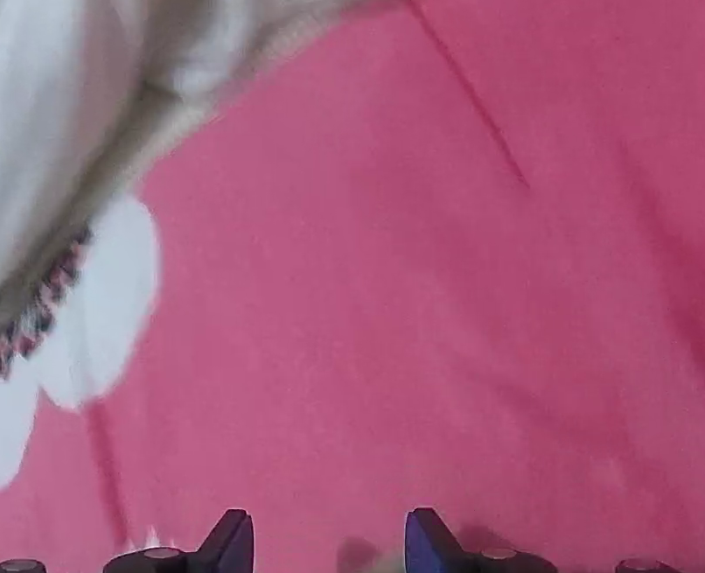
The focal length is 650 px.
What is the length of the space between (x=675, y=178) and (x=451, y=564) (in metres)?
0.147

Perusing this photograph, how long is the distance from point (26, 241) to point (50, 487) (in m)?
0.127

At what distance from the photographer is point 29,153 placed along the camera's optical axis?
0.288 meters

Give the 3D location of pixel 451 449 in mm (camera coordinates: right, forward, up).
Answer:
(30, 189, -48)

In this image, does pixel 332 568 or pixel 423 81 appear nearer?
pixel 332 568

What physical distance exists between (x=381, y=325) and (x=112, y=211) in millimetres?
176

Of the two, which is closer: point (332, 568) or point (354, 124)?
point (332, 568)

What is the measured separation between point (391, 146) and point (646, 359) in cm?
12.2

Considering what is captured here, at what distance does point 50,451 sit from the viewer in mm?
285

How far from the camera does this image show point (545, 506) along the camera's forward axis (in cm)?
16.9

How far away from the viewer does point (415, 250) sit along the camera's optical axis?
0.724 ft

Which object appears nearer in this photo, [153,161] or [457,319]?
[457,319]

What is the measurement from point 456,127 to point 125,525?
0.203 meters

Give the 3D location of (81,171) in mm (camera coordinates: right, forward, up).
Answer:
(-137, 310, 61)

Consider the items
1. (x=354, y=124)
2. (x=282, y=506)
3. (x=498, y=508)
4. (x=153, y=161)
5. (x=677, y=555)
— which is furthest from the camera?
(x=153, y=161)

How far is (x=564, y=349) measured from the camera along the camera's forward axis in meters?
0.183

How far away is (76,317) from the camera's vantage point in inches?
12.03

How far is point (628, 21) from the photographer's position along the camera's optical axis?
21.0cm

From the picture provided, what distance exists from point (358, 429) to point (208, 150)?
0.512 ft

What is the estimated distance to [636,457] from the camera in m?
0.162

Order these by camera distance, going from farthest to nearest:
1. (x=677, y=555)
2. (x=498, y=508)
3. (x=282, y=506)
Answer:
(x=282, y=506), (x=498, y=508), (x=677, y=555)

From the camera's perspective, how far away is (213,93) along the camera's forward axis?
0.993 feet

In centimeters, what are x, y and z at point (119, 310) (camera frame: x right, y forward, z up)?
(-10.8, 28.9, -1.0)
